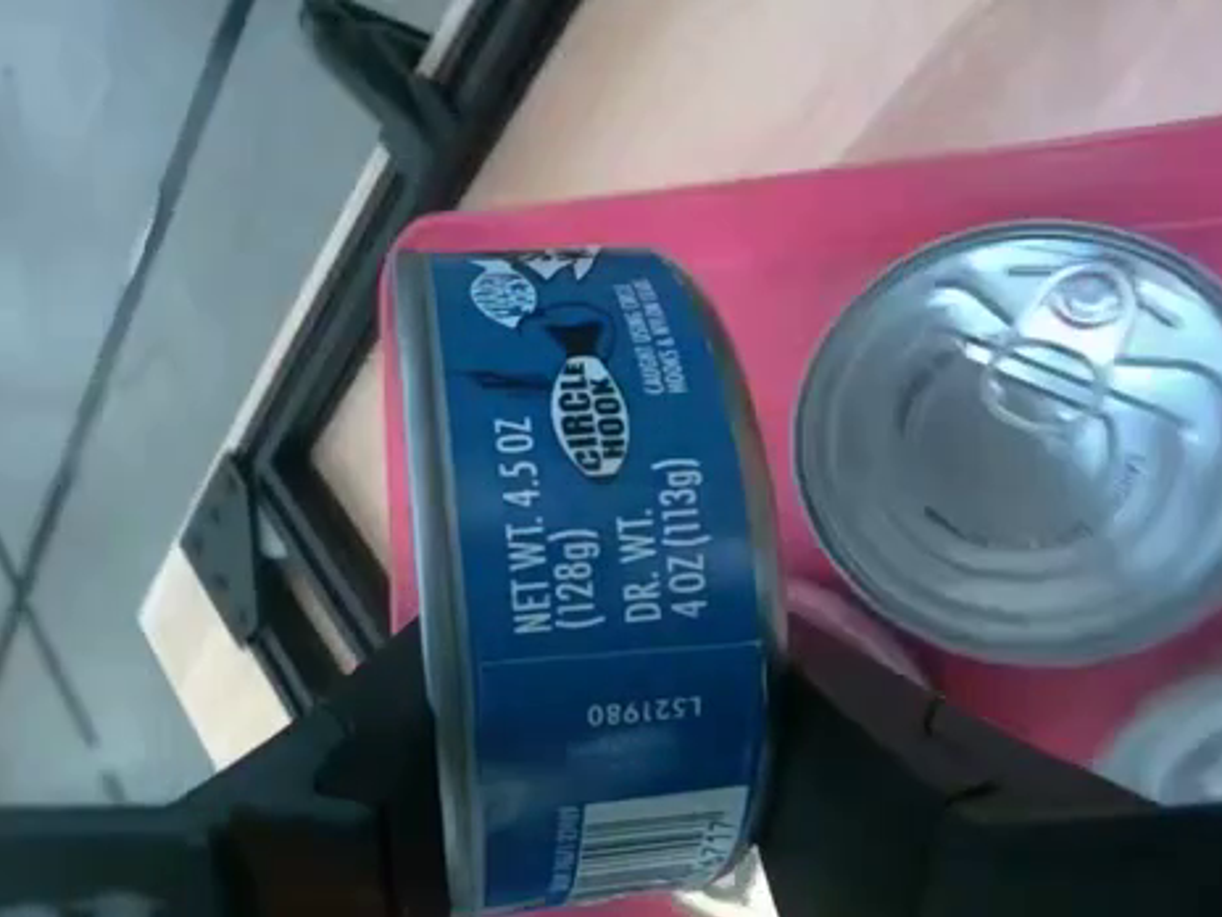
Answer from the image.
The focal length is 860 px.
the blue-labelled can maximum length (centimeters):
7
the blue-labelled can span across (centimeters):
3
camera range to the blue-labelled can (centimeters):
8
